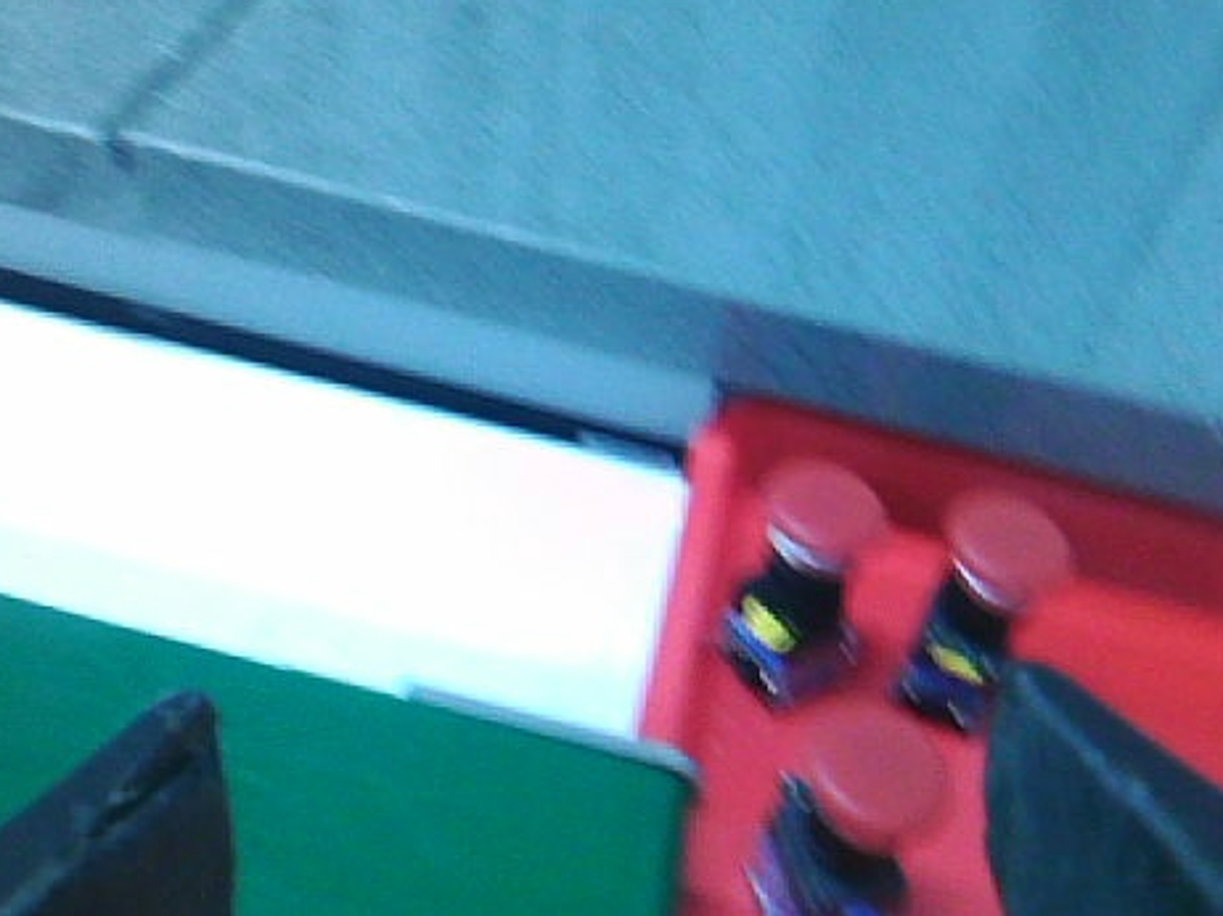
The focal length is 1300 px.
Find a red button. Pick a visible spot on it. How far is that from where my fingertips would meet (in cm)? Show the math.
Where the fingertips would meet: pixel (629, 779), depth: about 11.7 cm
Red button: pixel (872, 758), depth: about 33.4 cm
Forward = object depth - fingertip depth = 33.4 - 11.7 = 21.7 cm
Right of the fingertips: about 6.8 cm
Down from the fingertips: about 5.4 cm
Straight-line distance = sqrt(forward^2 + right^2 + down^2) = sqrt(21.7^2 + 6.8^2 + 5.4^2) = 23.4 cm
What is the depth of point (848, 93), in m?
0.567
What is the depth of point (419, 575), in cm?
45.6
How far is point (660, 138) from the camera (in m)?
0.512
